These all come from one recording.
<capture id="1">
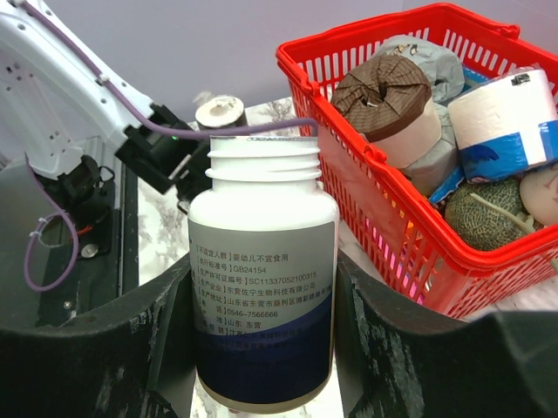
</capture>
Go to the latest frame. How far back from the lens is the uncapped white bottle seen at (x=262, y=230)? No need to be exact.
The camera is separated from the uncapped white bottle seen at (x=262, y=230) by 9 cm.
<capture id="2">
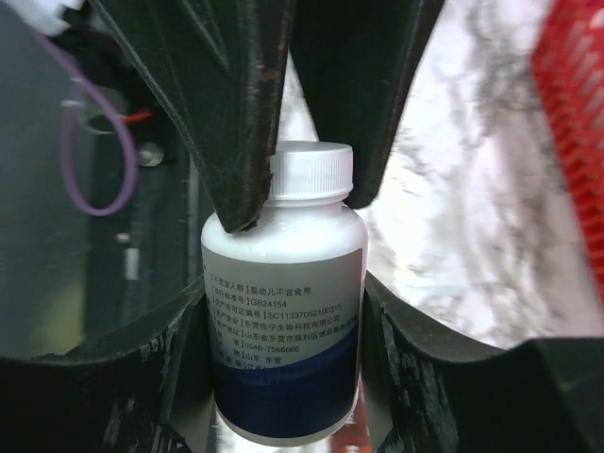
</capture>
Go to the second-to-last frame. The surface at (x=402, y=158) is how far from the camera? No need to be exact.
The photo places the surface at (x=402, y=158) at a depth of 45 cm.
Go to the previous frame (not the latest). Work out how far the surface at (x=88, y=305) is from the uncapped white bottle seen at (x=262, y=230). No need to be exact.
The distance from the surface at (x=88, y=305) to the uncapped white bottle seen at (x=262, y=230) is 56 cm.
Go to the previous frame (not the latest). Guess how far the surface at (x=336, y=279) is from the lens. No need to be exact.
The surface at (x=336, y=279) appears at a camera distance of 12 cm.
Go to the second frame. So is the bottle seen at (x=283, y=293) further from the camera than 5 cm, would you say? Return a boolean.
True
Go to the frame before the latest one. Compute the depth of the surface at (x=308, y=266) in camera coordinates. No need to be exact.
The surface at (x=308, y=266) sits 10 cm from the camera.
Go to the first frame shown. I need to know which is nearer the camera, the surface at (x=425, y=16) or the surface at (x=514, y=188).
From the camera's viewpoint, the closer of the surface at (x=425, y=16) and the surface at (x=514, y=188) is the surface at (x=514, y=188).
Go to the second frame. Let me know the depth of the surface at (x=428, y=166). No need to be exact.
In camera coordinates, the surface at (x=428, y=166) has a depth of 39 cm.
